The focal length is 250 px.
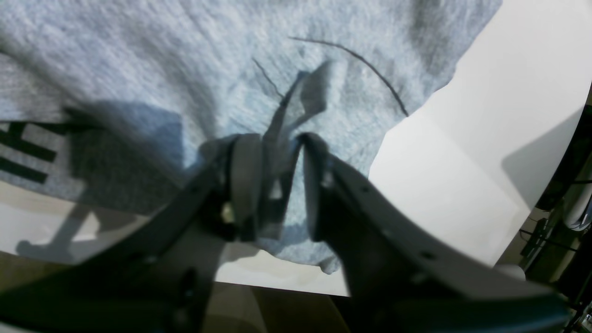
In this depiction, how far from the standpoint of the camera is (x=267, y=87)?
127 millimetres

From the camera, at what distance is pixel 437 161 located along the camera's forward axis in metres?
0.225

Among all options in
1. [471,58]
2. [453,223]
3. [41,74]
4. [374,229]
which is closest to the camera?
[374,229]

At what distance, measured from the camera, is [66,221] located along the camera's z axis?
0.433 feet

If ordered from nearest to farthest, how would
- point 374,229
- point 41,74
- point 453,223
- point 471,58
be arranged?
point 374,229
point 41,74
point 471,58
point 453,223

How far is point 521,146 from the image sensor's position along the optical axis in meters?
0.266

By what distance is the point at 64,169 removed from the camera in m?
0.123

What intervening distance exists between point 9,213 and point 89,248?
3.8 cm

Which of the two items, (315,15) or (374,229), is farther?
(315,15)

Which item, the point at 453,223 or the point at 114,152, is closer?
the point at 114,152

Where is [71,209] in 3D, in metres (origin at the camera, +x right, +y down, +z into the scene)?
(-0.117, 0.022, 0.131)

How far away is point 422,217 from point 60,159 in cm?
27.3

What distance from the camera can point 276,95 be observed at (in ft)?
0.426

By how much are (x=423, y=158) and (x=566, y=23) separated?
0.184 metres

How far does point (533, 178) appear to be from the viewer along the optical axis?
0.299 m

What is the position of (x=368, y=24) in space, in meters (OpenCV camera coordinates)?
(0.040, -0.080, 0.142)

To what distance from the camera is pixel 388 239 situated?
0.198 ft

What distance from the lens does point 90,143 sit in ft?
0.390

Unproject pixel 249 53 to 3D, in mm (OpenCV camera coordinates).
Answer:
(-23, -53, 119)

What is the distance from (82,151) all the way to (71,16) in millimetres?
58

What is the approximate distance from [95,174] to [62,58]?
5.2 centimetres

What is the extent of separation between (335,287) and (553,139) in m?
0.299
